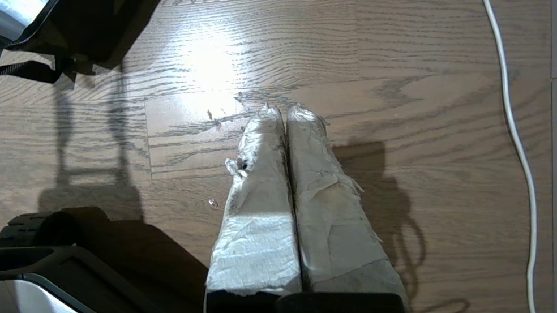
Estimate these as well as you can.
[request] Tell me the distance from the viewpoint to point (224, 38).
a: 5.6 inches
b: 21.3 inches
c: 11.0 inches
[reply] b
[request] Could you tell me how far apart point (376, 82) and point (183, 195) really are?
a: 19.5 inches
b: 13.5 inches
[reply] b
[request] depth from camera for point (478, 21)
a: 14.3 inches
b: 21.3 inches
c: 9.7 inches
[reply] b
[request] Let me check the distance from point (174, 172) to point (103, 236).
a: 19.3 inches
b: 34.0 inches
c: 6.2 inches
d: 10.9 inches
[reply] c
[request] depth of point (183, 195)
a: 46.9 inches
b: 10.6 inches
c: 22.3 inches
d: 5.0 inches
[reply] c
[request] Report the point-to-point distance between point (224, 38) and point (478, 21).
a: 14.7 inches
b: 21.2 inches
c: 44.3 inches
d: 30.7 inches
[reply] a
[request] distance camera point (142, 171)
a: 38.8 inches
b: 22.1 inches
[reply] b
